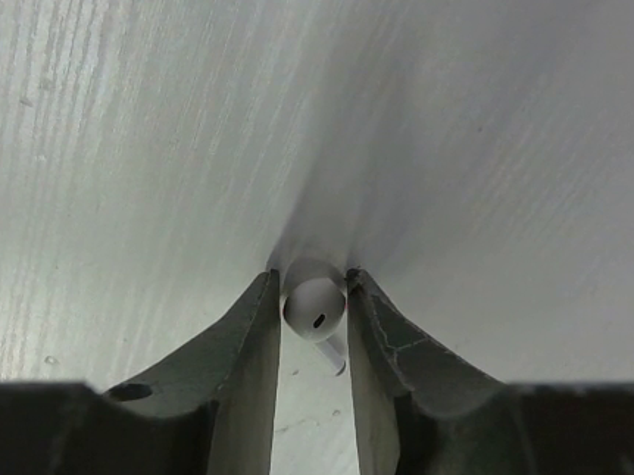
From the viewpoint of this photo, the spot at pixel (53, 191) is 5.4 inches away.
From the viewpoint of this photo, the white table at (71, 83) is 4.8 inches away.
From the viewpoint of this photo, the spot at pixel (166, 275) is 5.9 inches away.
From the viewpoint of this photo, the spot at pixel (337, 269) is 5.9 inches away.
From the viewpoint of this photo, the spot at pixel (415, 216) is 5.6 inches away.
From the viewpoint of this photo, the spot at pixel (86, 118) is 5.0 inches away.
